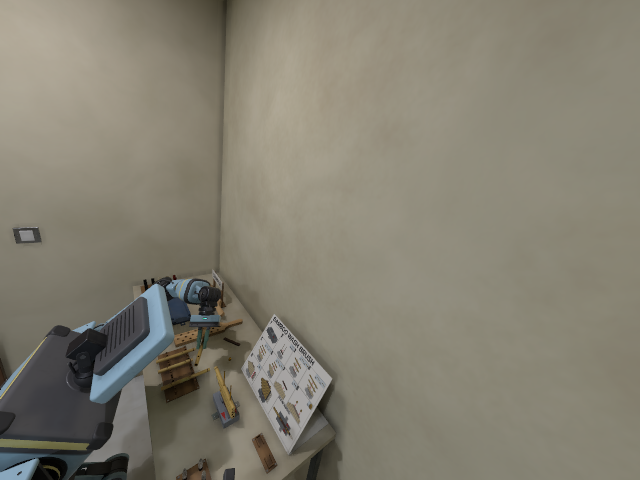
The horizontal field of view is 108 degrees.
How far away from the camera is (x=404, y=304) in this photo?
2.131ft

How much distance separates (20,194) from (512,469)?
212.5cm

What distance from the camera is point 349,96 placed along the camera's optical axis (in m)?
0.74

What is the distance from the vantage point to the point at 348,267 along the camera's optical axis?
80.4cm

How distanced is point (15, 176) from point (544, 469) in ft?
7.08

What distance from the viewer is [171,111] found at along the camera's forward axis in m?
1.41

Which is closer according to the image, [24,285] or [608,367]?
[608,367]

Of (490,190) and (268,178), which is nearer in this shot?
(490,190)

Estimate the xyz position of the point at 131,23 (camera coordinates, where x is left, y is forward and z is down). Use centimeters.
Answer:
(96.8, 119.4, -111.2)

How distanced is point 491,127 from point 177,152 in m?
1.67

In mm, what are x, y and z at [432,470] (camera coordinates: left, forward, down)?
(-303, 625, 620)

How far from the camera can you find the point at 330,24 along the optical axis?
2.550 ft

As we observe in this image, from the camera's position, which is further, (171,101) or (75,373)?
(171,101)

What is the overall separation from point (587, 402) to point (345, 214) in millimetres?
654

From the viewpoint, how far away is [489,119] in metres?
0.47

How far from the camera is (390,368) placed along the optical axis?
70.3 cm

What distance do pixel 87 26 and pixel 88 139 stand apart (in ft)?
1.69

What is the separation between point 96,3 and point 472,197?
1.83 metres

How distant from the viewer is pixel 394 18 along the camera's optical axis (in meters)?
0.60

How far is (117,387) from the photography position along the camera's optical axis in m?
0.60

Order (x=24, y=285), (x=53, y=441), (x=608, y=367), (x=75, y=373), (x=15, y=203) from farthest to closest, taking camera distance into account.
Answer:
(x=24, y=285)
(x=15, y=203)
(x=75, y=373)
(x=53, y=441)
(x=608, y=367)

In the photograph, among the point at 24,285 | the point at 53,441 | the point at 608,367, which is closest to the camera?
the point at 608,367

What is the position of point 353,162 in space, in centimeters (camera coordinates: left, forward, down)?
(-10.8, 74.9, -25.0)
